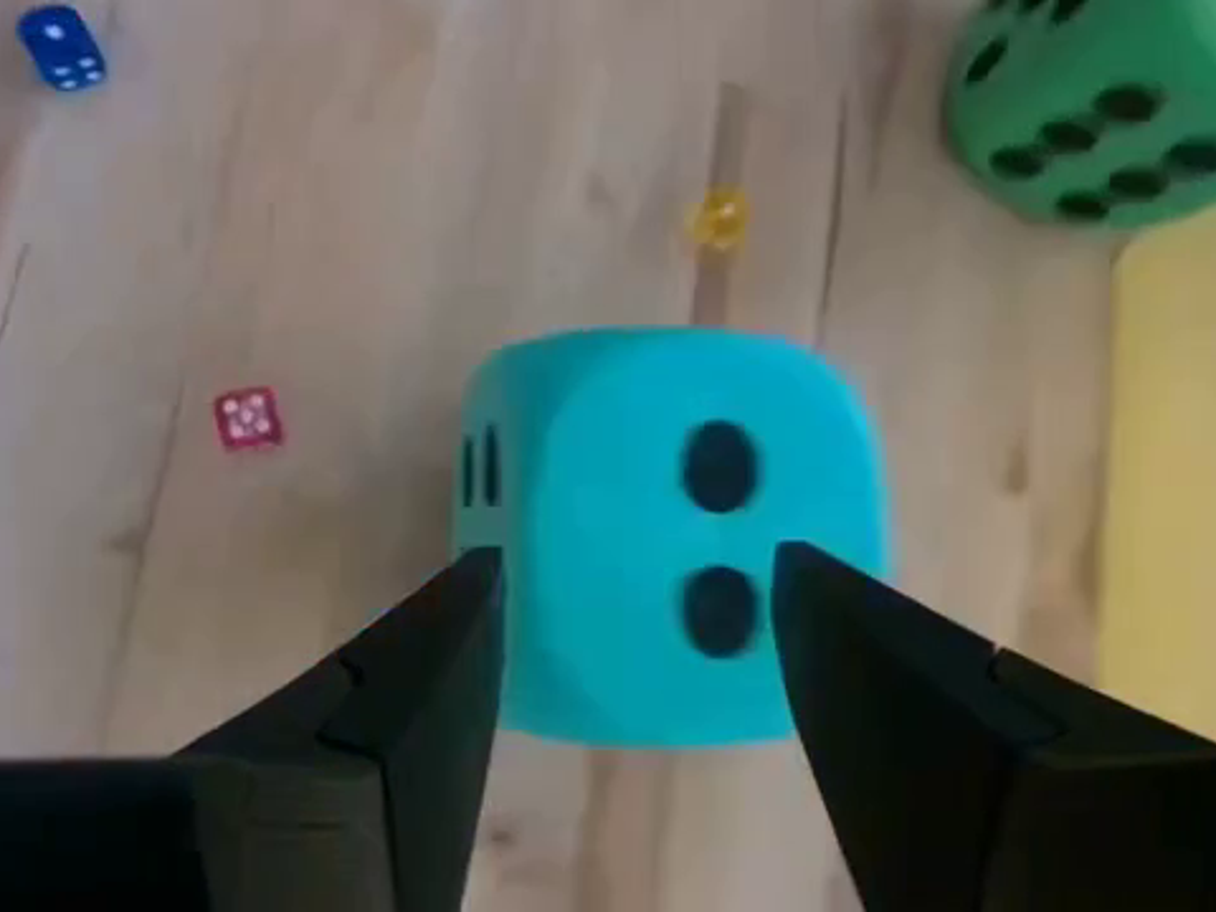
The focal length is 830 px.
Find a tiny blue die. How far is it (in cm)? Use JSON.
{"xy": [79, 64], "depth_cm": 19.4}
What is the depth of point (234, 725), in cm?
6.4
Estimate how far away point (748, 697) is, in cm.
16.0
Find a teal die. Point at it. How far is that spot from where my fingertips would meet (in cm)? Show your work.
Where the fingertips would meet: pixel (660, 596), depth: about 10.9 cm
Teal die: pixel (670, 444), depth: about 15.9 cm
Ahead = object depth - fingertip depth = 15.9 - 10.9 = 5.0 cm
Right of the fingertips: about 0.7 cm
Down from the fingertips: about -2.1 cm
Total distance = sqrt(ahead^2 + right^2 + down^2) = sqrt(5.0^2 + 0.7^2 + (-2.1)^2) = 5.5 cm
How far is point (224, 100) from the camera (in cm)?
21.4
